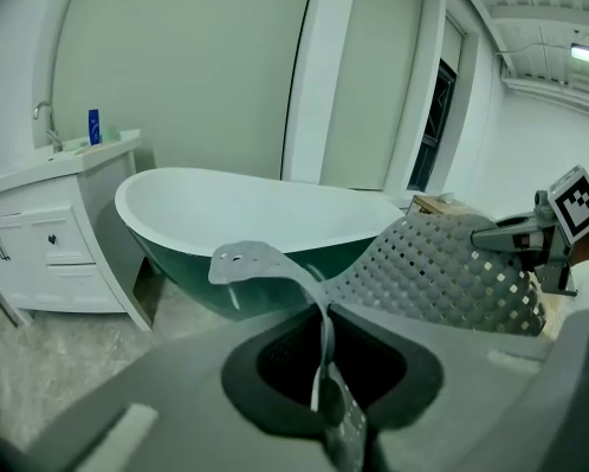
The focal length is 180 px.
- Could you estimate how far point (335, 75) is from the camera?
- 70.9 centimeters
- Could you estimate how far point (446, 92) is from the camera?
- 98.5 centimeters
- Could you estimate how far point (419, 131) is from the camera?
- 95.6 centimeters
